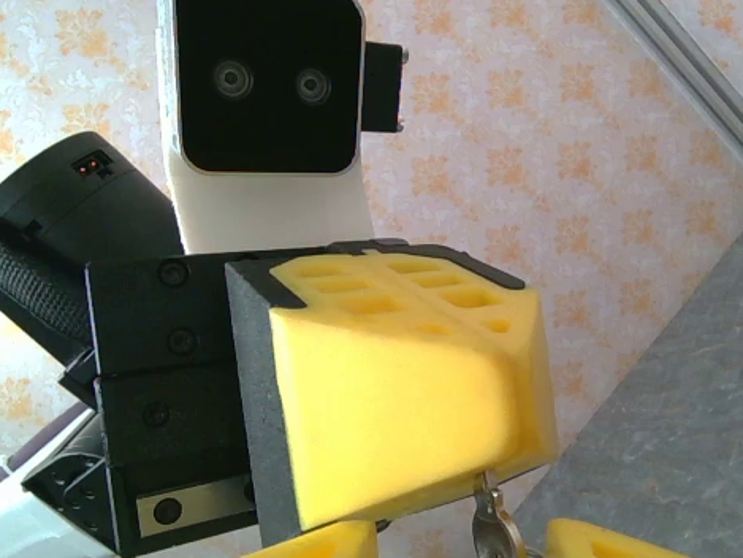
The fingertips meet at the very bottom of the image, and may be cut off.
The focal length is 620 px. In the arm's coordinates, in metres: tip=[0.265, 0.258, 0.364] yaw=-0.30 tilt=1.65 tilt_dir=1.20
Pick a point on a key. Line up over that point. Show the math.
Key: at (495, 539)
Where the gripper would land: (462, 548)
Gap right in the image ~ 0.004 m
Gap up in the image ~ -0.001 m
Image right, in the arm's axes = (cos(yaw), sin(yaw)) = (cos(-0.30), sin(-0.30)) = (0.955, -0.296)
Image up, in the arm's axes = (-sin(yaw), cos(yaw)) = (0.296, 0.955)
Move = gap right * image right + gap up * image up = 0.004 * (0.955, -0.296) + (-0.001) * (0.296, 0.955) = (0.004, -0.002) m
New position = tip + move = (0.265, 0.258) + (0.004, -0.002) = (0.269, 0.256) m
Distance to move = sqrt(0.004**2 + (-0.002)**2) = 0.004 m
Already lined up (within 0.02 m)? 0.004 < 0.02, so yes
